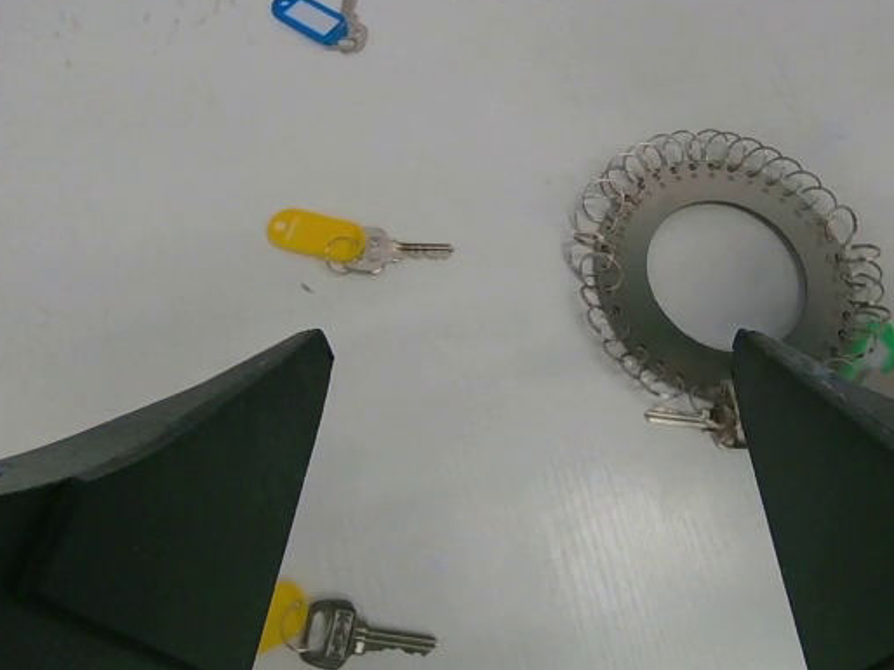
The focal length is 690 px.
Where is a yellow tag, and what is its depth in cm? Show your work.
Pixel: (301, 232)
Endpoints: (270, 224), (363, 246)
Span in the image = sqrt((363 - 270)^2 + (246 - 224)^2) = 96 px
Real span: about 4.7 cm
Distance = focal length * real span / span in the image = 690 * 4.7 / 96 = 33.8 cm
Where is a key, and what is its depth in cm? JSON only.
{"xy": [336, 636], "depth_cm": 26.8}
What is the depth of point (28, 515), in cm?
6.2
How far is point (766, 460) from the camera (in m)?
0.128
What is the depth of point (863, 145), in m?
0.409
